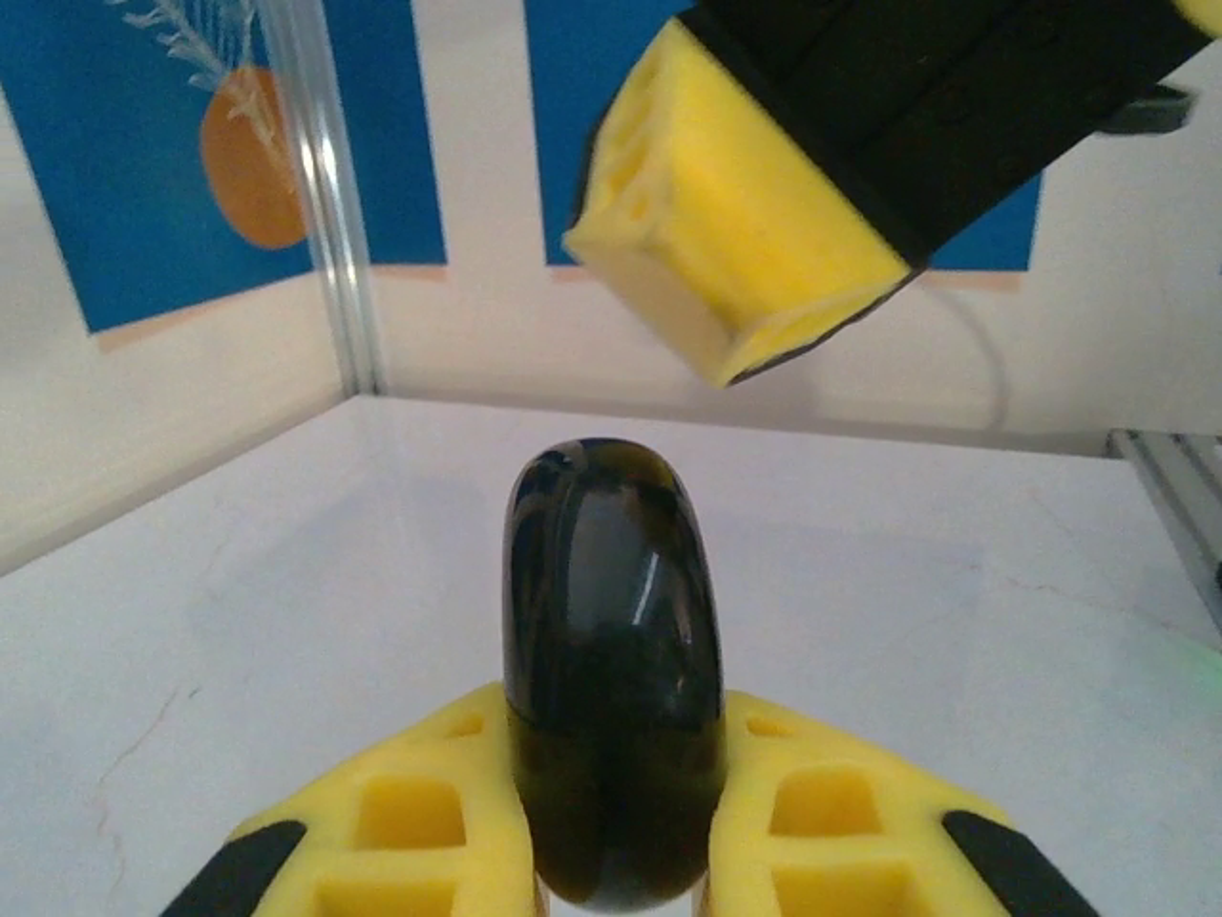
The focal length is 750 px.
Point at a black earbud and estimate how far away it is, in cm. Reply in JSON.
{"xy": [613, 654], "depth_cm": 6.2}
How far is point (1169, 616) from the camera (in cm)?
38.4
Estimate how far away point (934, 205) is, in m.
0.14
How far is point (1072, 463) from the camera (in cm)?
54.9
